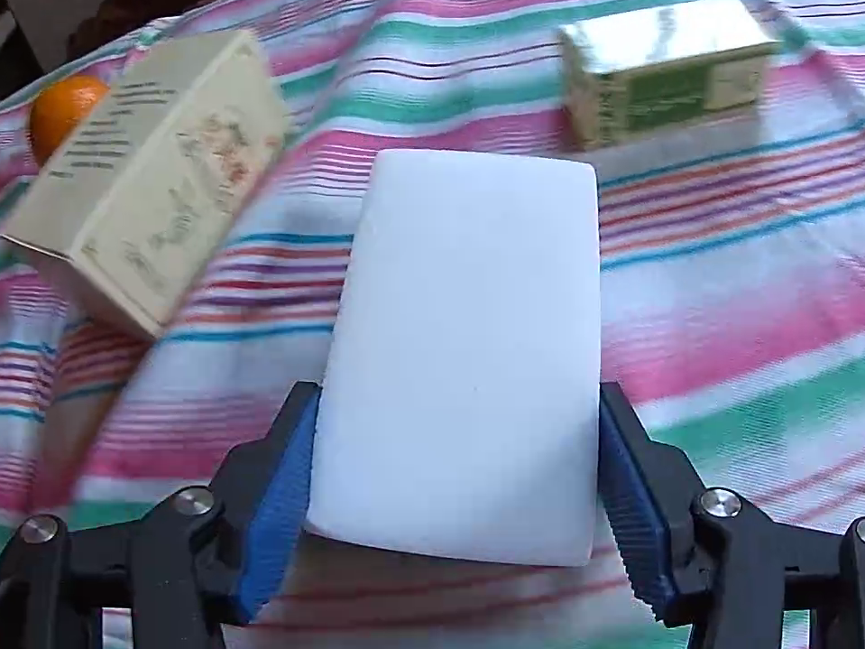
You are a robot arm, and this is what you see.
**Question:** Would the small green box located at (665, 67) survive a crop that discards the left half of the image?
**Answer:** yes

**Question:** Is it false that the small green box located at (665, 67) sits left of the photo's centre?
**Answer:** yes

